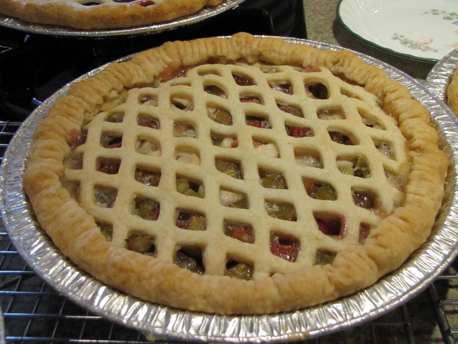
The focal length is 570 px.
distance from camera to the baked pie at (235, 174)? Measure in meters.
About 0.323 m.
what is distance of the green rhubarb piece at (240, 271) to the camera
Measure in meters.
The depth is 0.283 m.
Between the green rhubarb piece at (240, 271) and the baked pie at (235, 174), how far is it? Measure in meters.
0.063 m
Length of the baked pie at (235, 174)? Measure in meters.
Maybe 0.233 m.
